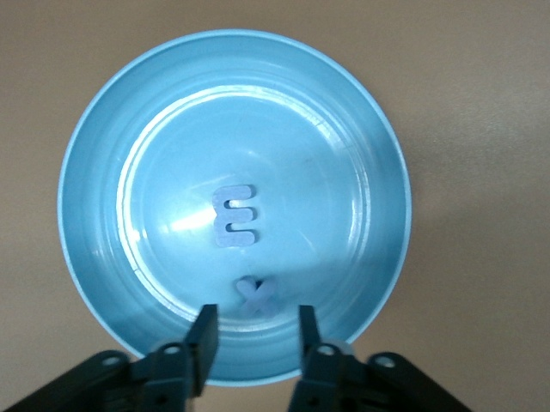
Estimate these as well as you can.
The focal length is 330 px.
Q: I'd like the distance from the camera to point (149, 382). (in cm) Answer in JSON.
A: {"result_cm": 9.2}
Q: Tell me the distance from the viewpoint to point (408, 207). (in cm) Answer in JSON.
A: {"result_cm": 17.6}
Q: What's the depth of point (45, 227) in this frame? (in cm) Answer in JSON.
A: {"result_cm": 22.1}
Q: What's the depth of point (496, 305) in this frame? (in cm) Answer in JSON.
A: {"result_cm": 20.3}
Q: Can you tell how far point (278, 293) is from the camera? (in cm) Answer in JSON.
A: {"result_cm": 20.7}
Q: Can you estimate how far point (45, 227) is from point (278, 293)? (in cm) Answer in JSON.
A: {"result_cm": 16.1}
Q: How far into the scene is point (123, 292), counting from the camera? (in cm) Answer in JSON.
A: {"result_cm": 20.4}
